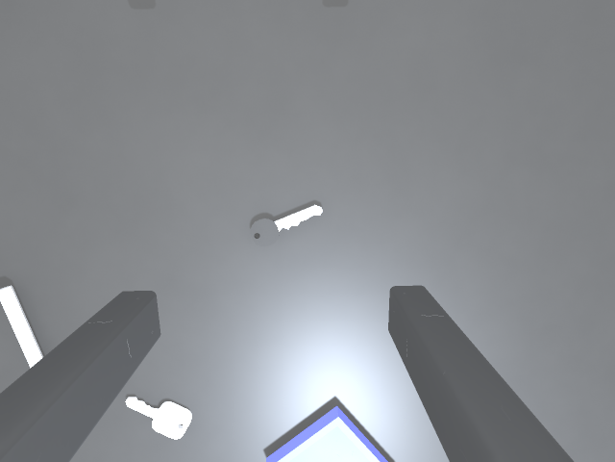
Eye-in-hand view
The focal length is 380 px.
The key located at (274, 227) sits 25.3 centimeters from the camera.
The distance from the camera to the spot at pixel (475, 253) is 26.3 centimeters.
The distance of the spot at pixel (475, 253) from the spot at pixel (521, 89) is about 11.0 centimeters.
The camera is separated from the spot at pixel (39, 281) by 26.1 centimeters.
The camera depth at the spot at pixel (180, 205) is 25.3 centimeters.
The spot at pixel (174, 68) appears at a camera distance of 23.6 centimeters.
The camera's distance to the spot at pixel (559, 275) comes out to 26.7 centimeters.
